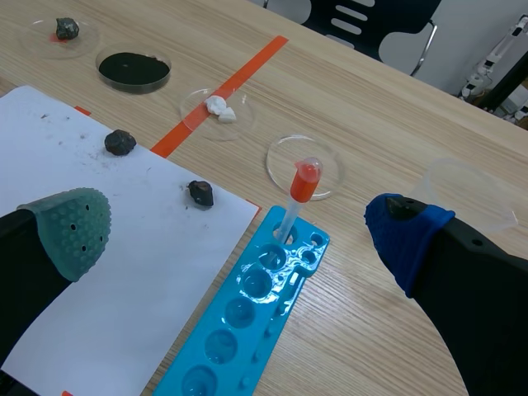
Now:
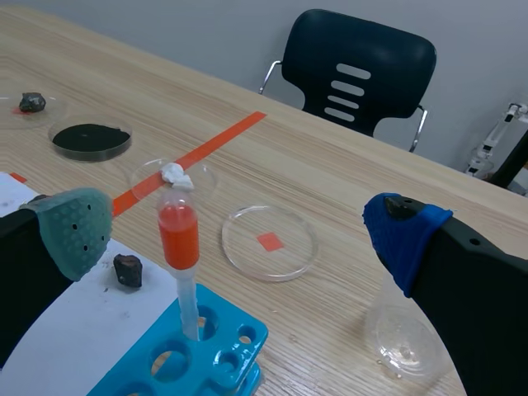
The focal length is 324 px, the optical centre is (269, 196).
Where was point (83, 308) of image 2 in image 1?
[174, 222]
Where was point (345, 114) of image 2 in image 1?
[352, 26]
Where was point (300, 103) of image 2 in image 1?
[306, 13]
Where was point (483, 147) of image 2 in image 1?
[485, 62]
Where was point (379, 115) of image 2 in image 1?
[388, 30]
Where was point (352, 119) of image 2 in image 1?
[359, 32]
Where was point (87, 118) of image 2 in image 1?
[122, 45]
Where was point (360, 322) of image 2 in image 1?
hidden
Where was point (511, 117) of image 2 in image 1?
[520, 31]
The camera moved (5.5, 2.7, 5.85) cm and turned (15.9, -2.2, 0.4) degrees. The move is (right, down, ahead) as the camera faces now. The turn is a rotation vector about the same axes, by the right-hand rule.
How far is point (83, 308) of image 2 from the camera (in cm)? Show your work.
Same point in image 1: (174, 222)
Lens distortion: small
With the camera's turn undone = (174, 222) rotated by (-15.9, 2.2, -0.4) degrees = (182, 317)
Shift in x = 182 - 83 = 99 px
Pixels from centre = 182 - 269 = -87 px
Depth = (focal length * move right - pixels from centre * move ahead) / shift = (324 * 5.5 - (-87) * 5.85) / 99 = (1782 - (-508.95)) / 99 = 2290.95 / 99 = 23.1 cm
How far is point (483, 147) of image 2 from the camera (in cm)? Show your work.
Same point in image 1: (485, 62)
Lens distortion: small
With the camera's turn undone = (485, 62) rotated by (-15.9, 2.2, -0.4) degrees = (486, 155)
Shift in y = 155 - 147 = 8 px, too small to triangulate
Depth by eye ~ 146.8 cm
